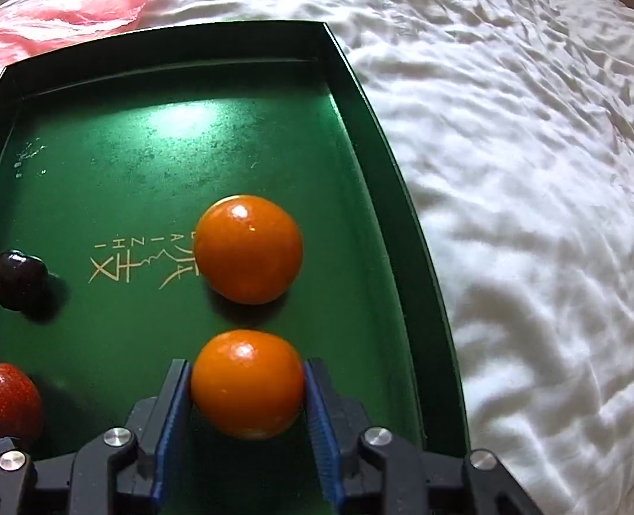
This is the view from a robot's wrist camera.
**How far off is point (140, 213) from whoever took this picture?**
About 15.4 centimeters from the camera.

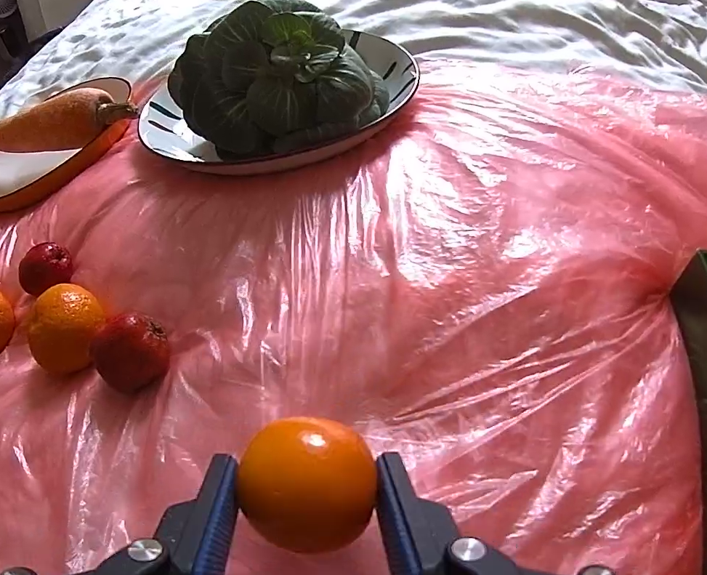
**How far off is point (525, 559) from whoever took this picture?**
About 10.9 centimeters from the camera.

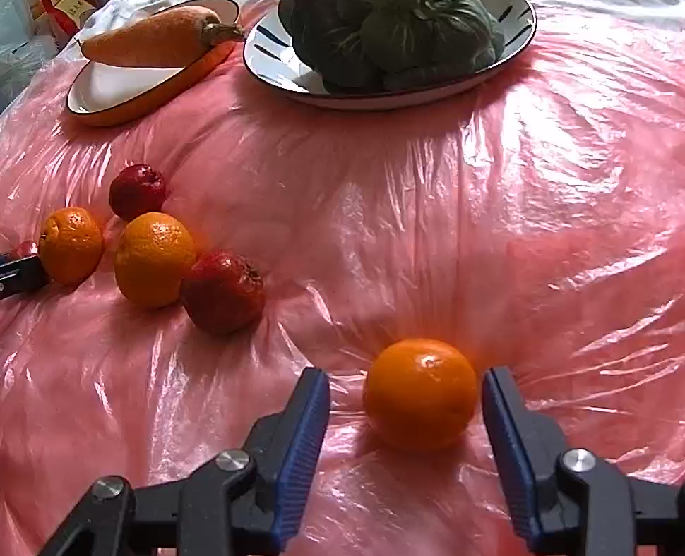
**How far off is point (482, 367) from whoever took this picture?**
About 13.9 centimeters from the camera.

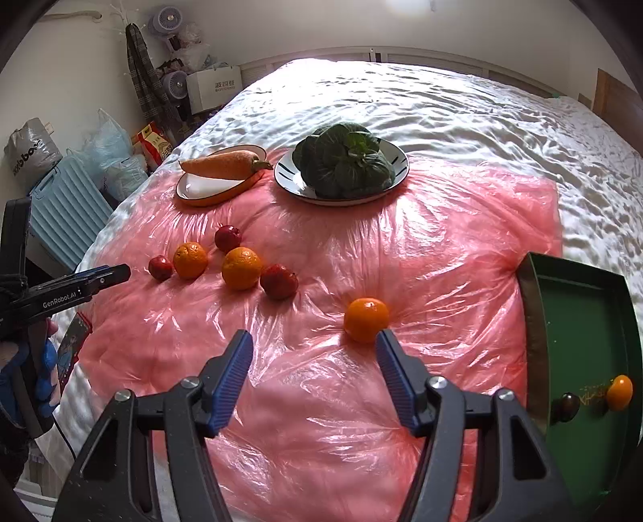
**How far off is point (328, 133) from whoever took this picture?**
About 26.0 centimeters from the camera.

